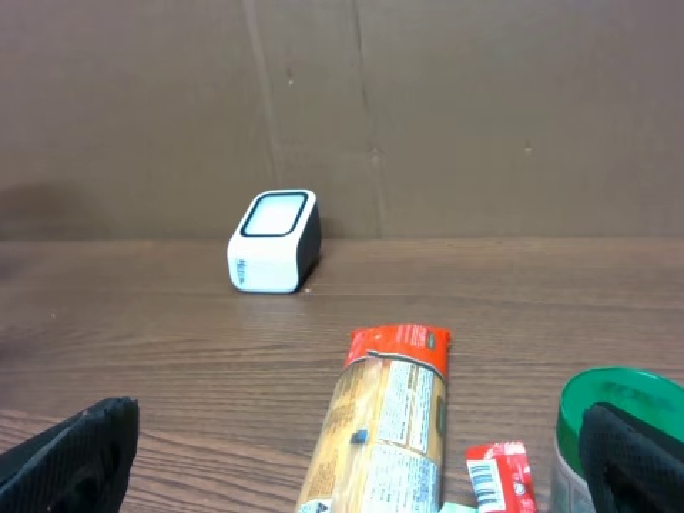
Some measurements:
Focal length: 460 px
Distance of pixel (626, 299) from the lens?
0.434 m
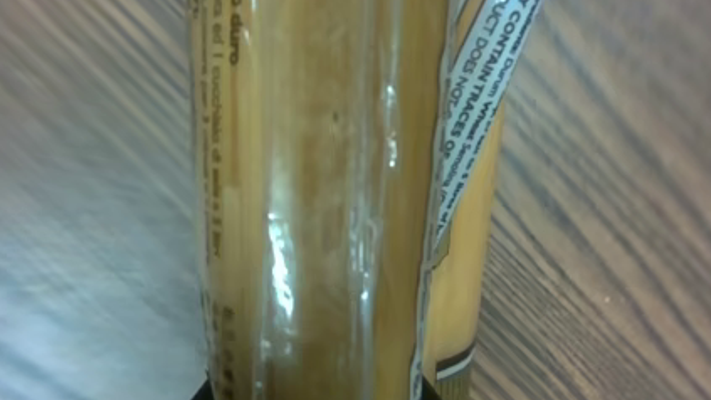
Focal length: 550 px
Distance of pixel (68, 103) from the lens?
0.145 m
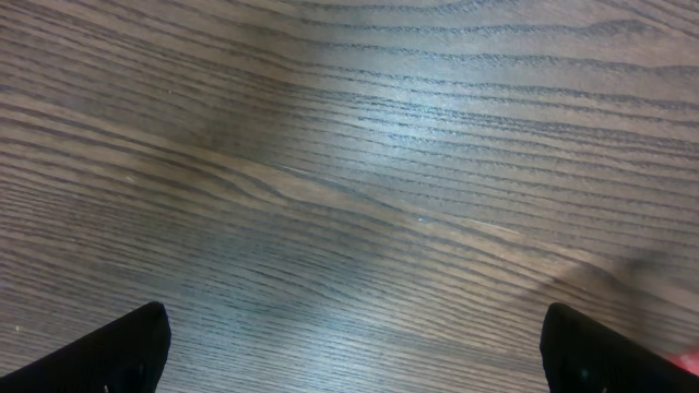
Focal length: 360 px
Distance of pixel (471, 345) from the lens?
0.209 m
